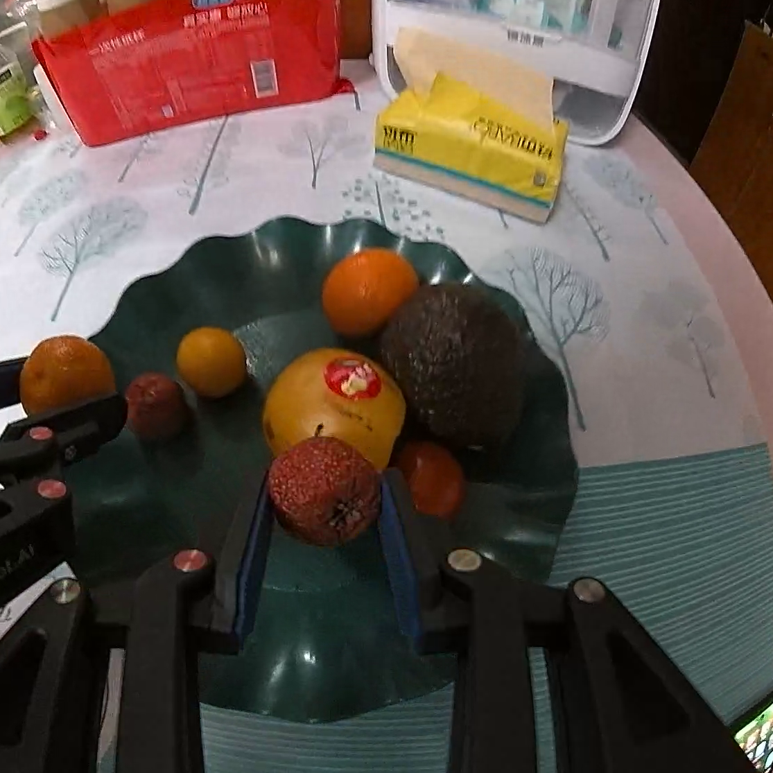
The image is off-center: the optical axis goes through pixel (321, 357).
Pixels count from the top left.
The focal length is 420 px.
Roughly where is the red lychee relative to the camera, in cm? Use x right, y down, z forward for the axes and give x, y, z.
0.0, 3.0, 10.4
